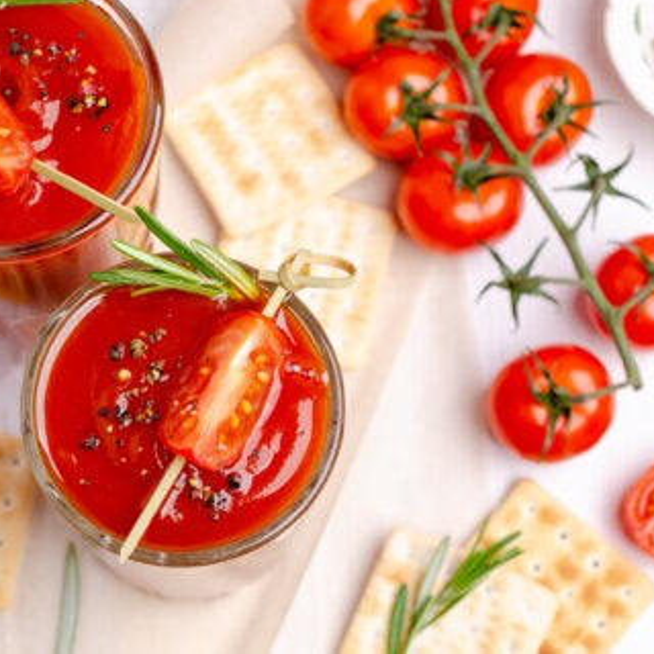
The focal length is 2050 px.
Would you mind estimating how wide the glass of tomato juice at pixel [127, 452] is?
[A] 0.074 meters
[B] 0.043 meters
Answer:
A
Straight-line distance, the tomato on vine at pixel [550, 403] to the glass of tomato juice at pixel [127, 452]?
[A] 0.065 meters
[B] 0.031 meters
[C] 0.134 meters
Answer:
C
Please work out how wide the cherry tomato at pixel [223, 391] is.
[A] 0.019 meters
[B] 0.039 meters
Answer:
A
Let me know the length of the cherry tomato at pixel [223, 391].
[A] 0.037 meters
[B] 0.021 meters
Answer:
A
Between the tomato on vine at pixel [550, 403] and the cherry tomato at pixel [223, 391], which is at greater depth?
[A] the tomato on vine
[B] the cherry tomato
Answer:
A
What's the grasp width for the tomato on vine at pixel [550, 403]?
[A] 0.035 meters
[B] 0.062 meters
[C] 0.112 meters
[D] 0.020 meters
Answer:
A
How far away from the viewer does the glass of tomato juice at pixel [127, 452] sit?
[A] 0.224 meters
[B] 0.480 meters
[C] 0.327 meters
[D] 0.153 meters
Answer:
B
